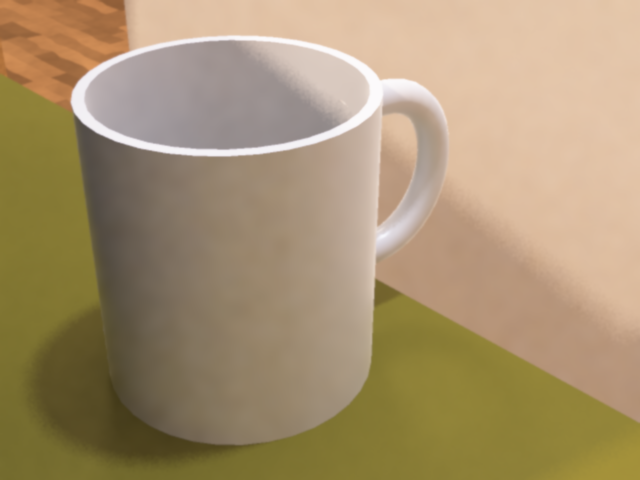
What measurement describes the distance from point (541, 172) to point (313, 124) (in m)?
0.289

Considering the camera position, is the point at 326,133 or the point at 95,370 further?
the point at 95,370

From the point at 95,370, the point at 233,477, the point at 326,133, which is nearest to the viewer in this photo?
the point at 326,133

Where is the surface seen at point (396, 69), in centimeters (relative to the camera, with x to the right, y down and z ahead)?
(4.8, -10.6, 58.3)

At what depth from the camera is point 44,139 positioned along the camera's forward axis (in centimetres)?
40.4

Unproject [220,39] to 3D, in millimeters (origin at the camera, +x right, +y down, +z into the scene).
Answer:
(-28, -57, 265)

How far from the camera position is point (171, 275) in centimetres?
22.0

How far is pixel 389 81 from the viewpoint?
26.5 cm

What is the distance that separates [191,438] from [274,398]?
0.085 feet

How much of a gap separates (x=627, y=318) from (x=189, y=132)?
13.18 inches

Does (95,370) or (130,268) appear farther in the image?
(95,370)

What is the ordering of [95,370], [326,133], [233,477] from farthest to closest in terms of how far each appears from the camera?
[95,370] → [233,477] → [326,133]

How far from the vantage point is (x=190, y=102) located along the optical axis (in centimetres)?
27.2

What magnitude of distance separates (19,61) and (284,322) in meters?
2.610

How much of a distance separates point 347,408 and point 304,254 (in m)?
0.058

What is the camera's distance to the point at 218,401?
238 mm

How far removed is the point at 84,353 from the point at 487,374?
0.390ft

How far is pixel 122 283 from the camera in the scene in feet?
0.758

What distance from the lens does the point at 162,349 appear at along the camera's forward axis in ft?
0.767

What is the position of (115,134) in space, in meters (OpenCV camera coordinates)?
(-0.046, -0.024, 0.211)

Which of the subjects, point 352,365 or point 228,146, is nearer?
point 352,365

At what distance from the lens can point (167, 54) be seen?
0.261 metres

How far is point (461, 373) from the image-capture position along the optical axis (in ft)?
0.890
